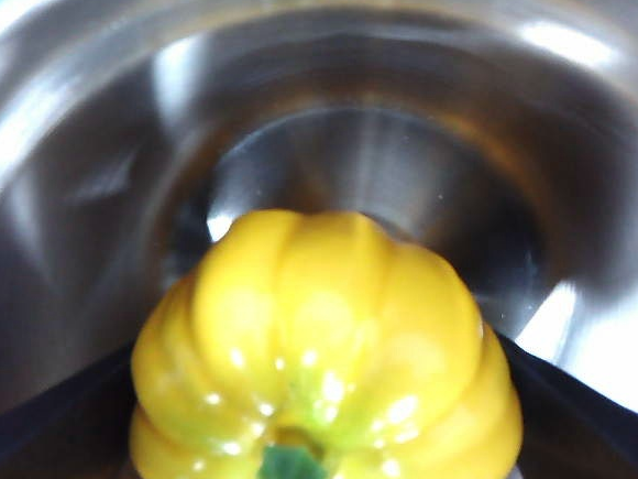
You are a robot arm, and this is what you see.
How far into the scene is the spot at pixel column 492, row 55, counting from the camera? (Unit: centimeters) 11.0 cm
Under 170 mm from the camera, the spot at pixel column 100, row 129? Yes
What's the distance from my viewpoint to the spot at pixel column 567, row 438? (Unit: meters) 0.088 m
